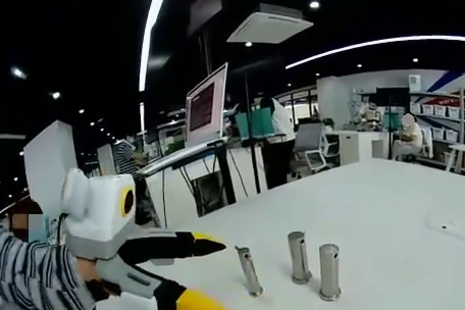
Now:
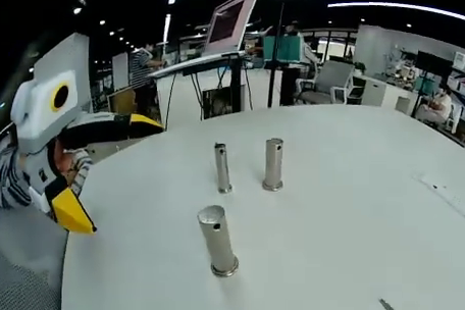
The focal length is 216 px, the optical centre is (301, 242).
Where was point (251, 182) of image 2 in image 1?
[280, 278]
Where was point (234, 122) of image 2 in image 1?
[238, 215]
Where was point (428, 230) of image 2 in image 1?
[455, 274]
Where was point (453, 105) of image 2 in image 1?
[422, 130]
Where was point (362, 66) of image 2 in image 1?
[330, 121]
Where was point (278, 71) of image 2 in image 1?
[257, 148]
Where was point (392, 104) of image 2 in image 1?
[368, 151]
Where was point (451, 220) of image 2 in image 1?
out of view
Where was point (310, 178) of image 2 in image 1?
hidden
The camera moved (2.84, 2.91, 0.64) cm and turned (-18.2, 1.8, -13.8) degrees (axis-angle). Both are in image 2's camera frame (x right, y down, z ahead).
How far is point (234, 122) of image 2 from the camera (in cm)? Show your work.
Same point in image 1: (238, 215)
Lens distortion: too large to triangulate
Estimated depth ~ 42.7 cm
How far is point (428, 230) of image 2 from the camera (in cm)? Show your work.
Same point in image 1: (455, 274)
Lens distortion: too large to triangulate
Estimated depth ~ 25.2 cm
